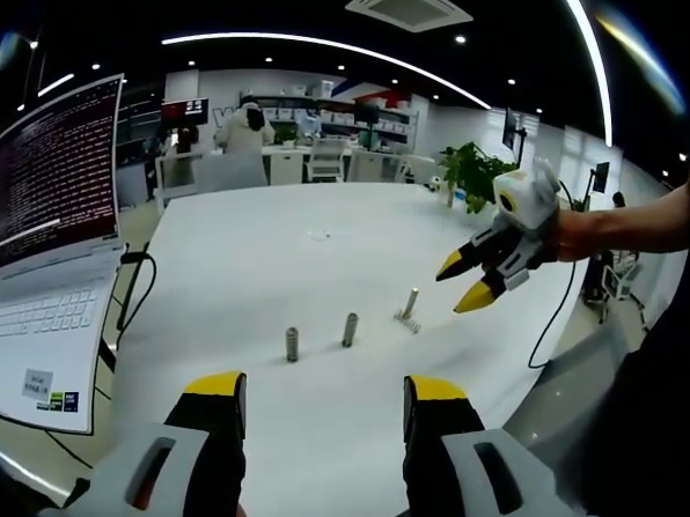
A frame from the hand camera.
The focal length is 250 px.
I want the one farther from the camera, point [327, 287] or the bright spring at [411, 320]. Point [327, 287], by depth.
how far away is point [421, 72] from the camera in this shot That's 145.7 inches.
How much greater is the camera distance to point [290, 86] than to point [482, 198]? Close to 148.8 inches.
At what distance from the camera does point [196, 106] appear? Its depth is about 89.0 inches.
